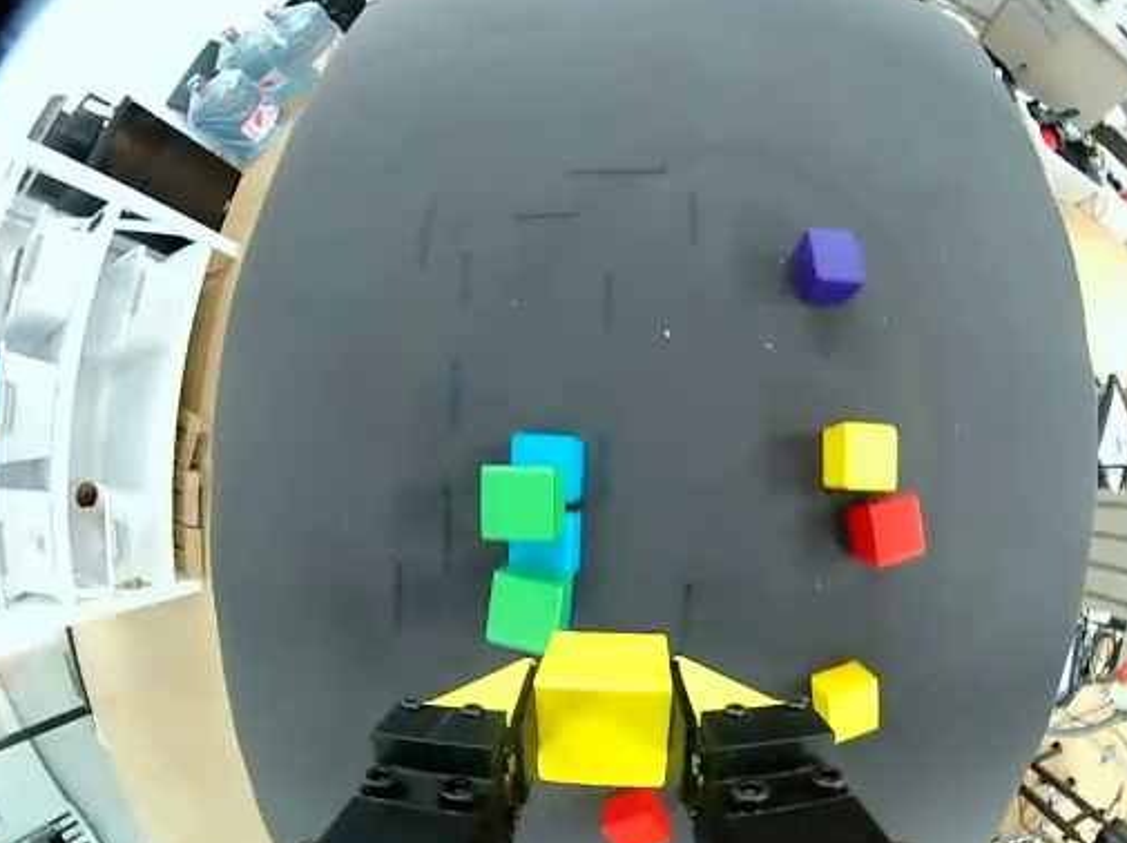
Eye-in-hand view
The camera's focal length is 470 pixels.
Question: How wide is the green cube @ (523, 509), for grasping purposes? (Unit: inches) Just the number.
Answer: 1.3

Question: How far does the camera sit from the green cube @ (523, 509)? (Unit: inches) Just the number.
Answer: 7.3

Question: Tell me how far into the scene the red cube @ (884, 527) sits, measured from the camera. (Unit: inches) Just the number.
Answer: 7.9

